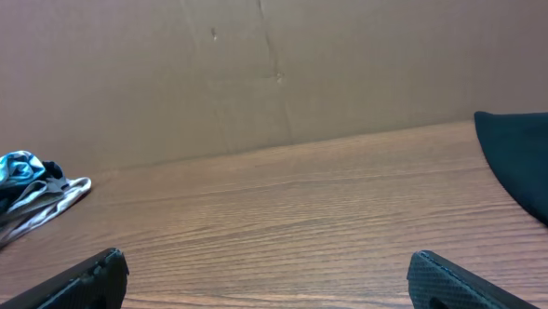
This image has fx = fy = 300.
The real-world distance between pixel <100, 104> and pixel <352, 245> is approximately 629 mm.
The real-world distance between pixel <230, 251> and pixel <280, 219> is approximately 83 mm.
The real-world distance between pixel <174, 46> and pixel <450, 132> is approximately 543 mm.
